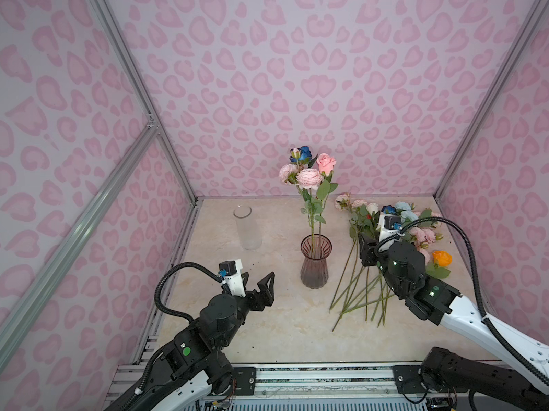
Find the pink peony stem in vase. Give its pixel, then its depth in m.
(305, 178), 0.720 m
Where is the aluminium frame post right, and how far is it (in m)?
(468, 137), 1.002 m
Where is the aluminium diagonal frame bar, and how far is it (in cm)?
(44, 282), 53.0 cm
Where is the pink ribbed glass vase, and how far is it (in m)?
(316, 248), 0.848 m
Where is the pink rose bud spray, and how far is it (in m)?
(343, 201), 1.167 m
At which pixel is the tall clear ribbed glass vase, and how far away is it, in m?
(243, 211), 0.918 m
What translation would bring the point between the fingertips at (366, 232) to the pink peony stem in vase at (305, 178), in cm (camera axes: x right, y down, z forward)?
-17.6, -15.2, -1.8
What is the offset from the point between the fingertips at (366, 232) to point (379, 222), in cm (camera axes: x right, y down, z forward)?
0.7, -3.1, -9.6
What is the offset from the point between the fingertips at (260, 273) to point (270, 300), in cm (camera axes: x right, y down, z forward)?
3.8, 5.1, -7.9
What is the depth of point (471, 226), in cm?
105.0
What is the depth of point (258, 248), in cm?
105.1
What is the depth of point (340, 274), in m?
0.966
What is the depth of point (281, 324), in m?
0.858
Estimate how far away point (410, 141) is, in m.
1.055
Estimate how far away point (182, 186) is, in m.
1.180
